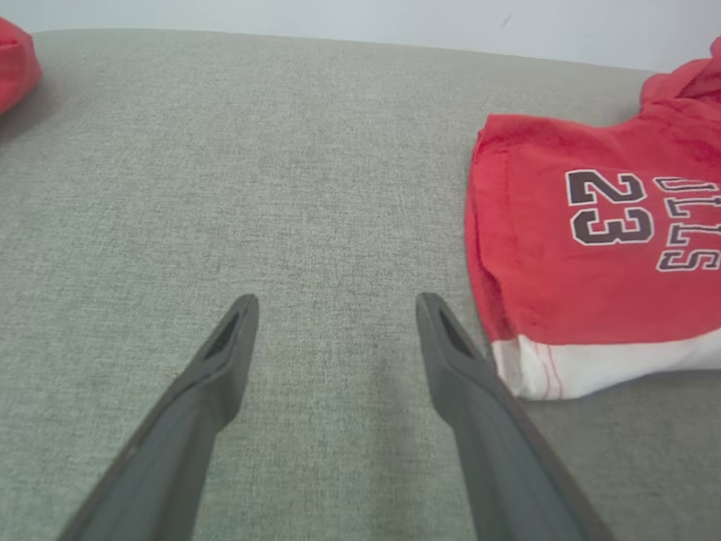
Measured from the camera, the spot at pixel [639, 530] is 12.3 centimetres away.
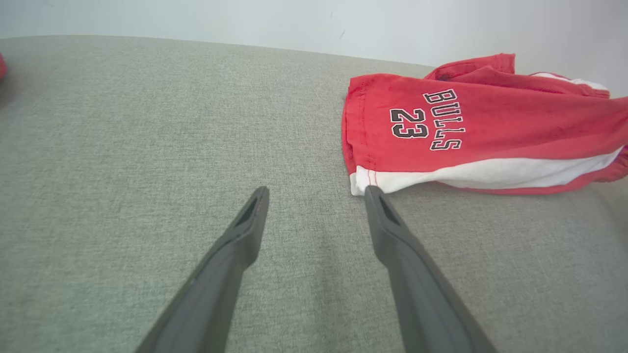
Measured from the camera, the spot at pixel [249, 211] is 9.3 centimetres away.
